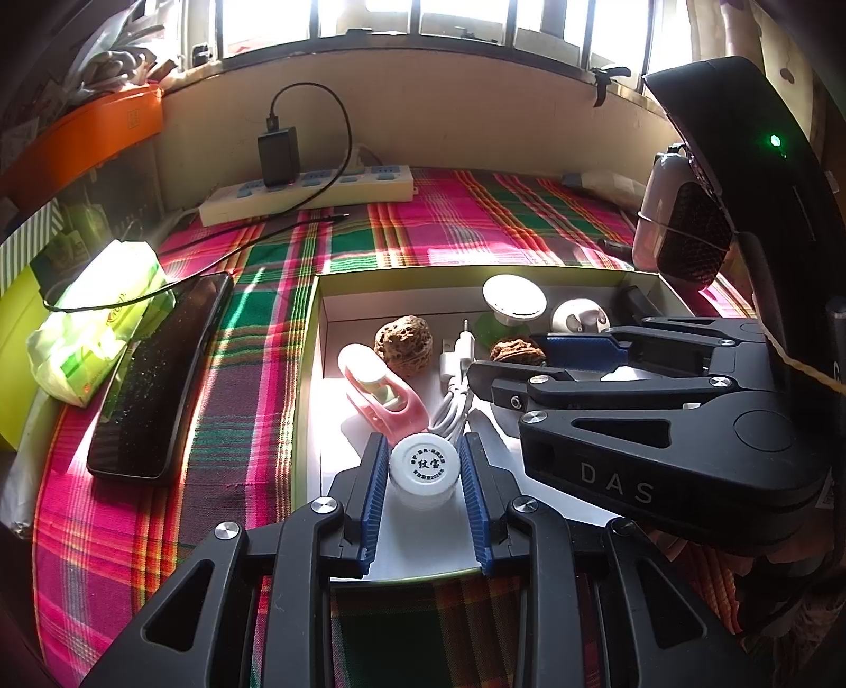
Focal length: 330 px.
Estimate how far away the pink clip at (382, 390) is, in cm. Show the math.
True span: about 2.2 cm
Opposite edges: (360, 413), (397, 376)
Apparent span = sqrt((397 - 360)^2 + (413 - 376)^2) = 52 px
Distance from the camera = focal length * true span / apparent span = 330 * 2.2 / 52 = 14.0 cm
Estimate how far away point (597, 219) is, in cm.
35.7
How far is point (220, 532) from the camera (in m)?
0.062
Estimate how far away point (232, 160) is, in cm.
34.7
